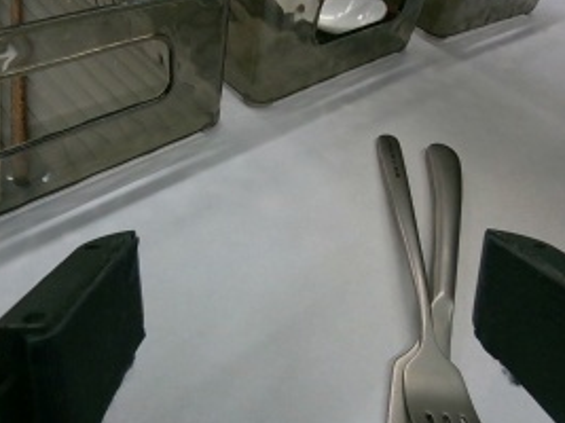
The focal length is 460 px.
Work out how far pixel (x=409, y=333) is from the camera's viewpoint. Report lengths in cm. 18.5
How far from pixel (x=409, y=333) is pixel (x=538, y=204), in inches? 4.8
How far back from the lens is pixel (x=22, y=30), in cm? 14.6
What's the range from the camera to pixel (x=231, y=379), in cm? 16.0
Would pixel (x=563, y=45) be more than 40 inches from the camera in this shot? no
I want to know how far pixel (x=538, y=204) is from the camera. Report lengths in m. 0.252
